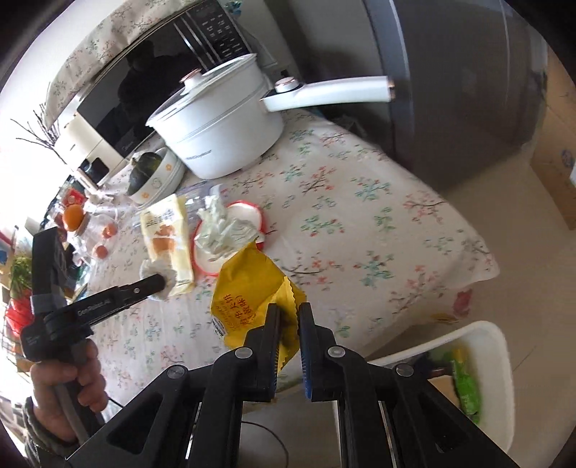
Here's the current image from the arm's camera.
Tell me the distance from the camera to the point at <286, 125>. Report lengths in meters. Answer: Depth: 0.412 metres.
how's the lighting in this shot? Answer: fairly bright on the left, dimmer on the right
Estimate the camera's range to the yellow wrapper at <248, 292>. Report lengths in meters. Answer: About 0.159 metres.
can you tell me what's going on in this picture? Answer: a black gripper is held over a table with a floral cloth, near a crumpled yellow wrapper, a white pot with a lid and some other clutter, with a white bin holding a few things off to the side.
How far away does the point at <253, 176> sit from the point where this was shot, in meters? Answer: Somewhere near 0.361 metres.
